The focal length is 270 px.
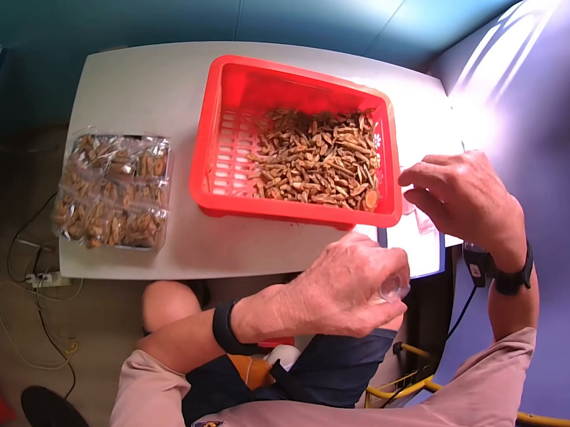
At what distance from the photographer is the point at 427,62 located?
65.0 centimetres

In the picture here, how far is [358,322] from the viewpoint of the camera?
0.207 metres

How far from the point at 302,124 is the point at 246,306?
0.333 m

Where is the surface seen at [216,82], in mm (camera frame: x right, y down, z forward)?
(-88, -178, 318)

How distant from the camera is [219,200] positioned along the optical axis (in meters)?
0.305

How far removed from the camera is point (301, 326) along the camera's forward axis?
0.697 feet

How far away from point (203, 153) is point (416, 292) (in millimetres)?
889

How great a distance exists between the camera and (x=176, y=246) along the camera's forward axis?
15.82 inches

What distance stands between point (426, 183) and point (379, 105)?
0.804 ft

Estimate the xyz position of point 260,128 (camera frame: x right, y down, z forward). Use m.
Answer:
(-0.041, -0.148, 0.444)

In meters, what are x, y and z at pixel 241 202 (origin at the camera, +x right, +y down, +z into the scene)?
(-0.051, -0.013, 0.313)

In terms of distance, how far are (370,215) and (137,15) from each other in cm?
65.0

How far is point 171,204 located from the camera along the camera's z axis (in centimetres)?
41.3

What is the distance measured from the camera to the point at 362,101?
1.363 feet

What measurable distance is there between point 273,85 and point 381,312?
1.142 ft

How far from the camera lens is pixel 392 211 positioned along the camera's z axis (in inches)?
14.63

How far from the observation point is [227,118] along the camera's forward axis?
17.78 inches
